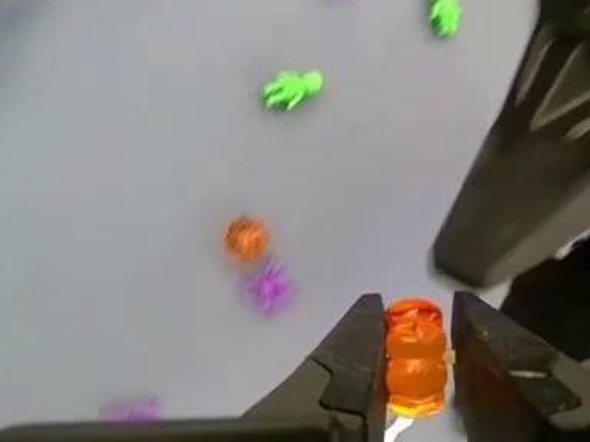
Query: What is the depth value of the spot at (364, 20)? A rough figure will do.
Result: 33 cm
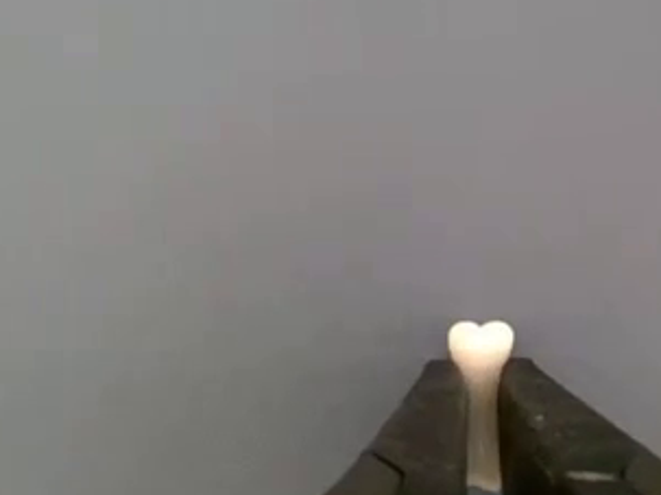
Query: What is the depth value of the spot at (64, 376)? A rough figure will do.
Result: 11 cm
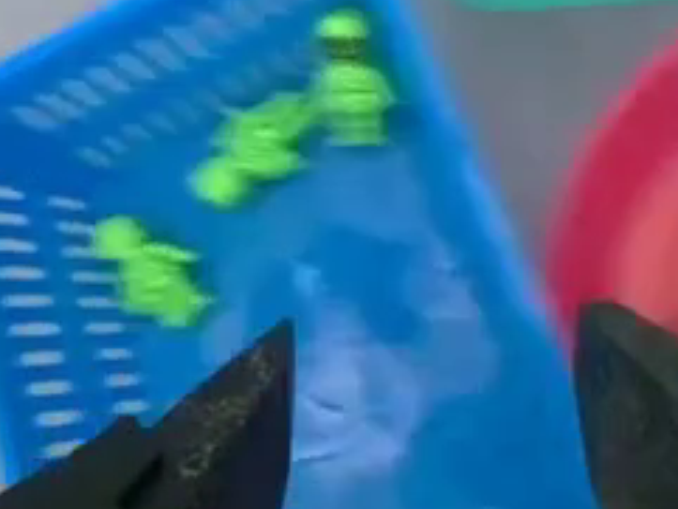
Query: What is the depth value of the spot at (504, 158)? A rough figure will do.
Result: 22 cm
